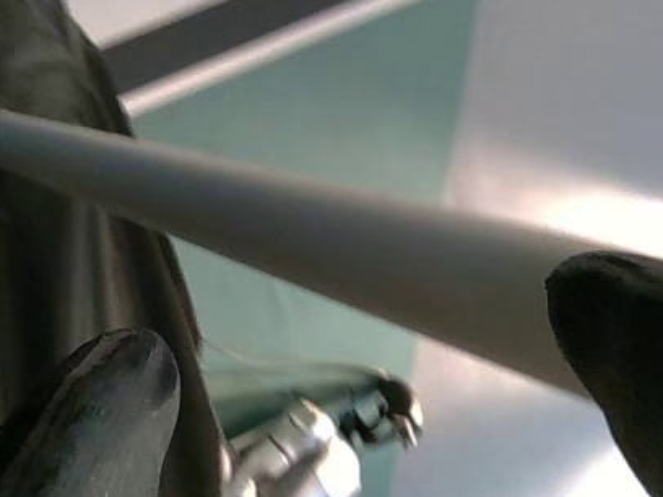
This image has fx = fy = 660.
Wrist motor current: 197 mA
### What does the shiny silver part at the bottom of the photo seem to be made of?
It seems to be made of metal.

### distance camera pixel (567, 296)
About 9.9 centimetres

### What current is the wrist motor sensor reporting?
The wrist motor sensor is reporting 197 mA.

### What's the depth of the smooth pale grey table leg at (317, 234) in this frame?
About 14.2 centimetres

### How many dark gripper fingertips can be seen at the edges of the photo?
Two

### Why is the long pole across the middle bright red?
It isn't red; it's grey.

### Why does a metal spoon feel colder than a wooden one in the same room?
Metal conducts heat away from your hand faster than wood does.

